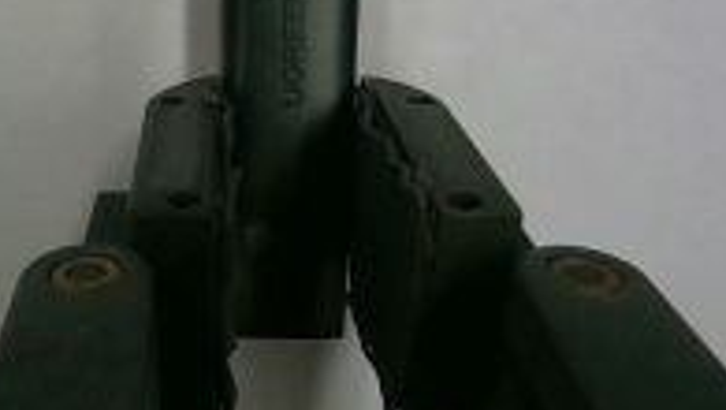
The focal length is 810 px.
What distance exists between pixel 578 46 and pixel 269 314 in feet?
0.200

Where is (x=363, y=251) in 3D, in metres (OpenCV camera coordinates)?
(0.000, 0.005, 0.092)

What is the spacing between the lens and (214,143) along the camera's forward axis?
8.4 cm

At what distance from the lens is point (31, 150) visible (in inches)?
4.38

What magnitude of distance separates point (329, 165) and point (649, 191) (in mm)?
56

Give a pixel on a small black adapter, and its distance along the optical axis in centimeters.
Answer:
(288, 50), 8.9 centimeters

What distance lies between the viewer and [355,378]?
12.3cm

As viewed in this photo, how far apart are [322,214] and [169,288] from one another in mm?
26

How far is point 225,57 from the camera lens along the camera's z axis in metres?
0.090

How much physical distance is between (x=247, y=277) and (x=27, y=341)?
38mm

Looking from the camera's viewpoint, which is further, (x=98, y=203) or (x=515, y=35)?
(x=515, y=35)

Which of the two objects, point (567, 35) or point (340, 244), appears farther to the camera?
point (567, 35)

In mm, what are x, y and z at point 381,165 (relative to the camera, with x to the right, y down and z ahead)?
(2, -4, 86)

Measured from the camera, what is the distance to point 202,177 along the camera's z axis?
0.076m

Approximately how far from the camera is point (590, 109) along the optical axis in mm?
124

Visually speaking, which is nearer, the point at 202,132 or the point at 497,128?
the point at 202,132

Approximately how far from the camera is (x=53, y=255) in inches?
2.70

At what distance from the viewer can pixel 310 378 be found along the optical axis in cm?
12.2
